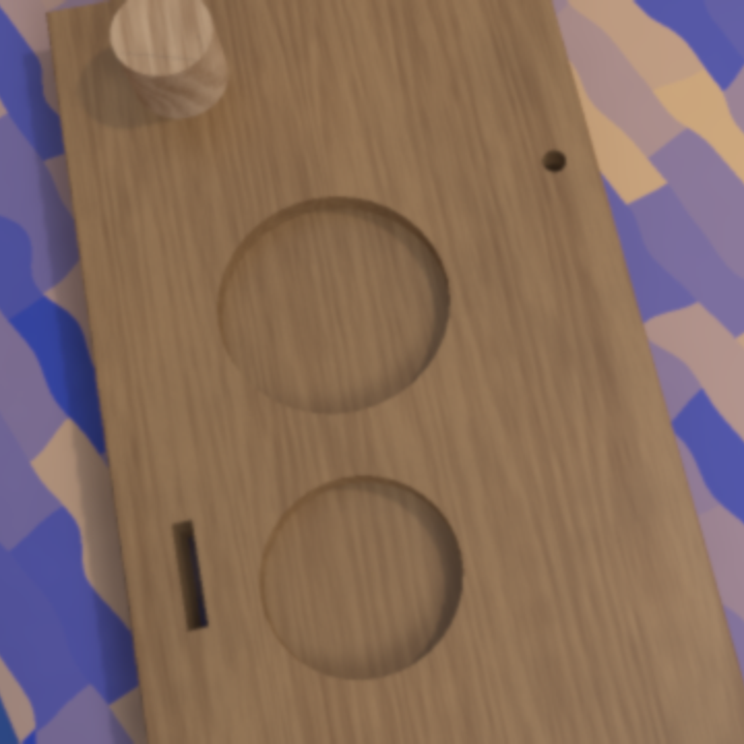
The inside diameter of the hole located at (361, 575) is 4.1 centimetres.
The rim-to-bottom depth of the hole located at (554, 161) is 0.7 centimetres.
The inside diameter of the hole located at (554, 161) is 0.6 centimetres.
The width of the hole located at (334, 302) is 5.0 centimetres.
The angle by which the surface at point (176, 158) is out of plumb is 90 degrees.
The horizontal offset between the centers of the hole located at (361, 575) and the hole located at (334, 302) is 5.9 centimetres.
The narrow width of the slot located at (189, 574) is 0.4 centimetres.
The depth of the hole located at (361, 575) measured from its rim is 0.7 centimetres.
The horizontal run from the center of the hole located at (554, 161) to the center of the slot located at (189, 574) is 11.9 centimetres.
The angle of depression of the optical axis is 72 degrees.
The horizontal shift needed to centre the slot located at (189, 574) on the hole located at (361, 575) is 3.4 centimetres.
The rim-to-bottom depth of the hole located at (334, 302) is 0.6 centimetres.
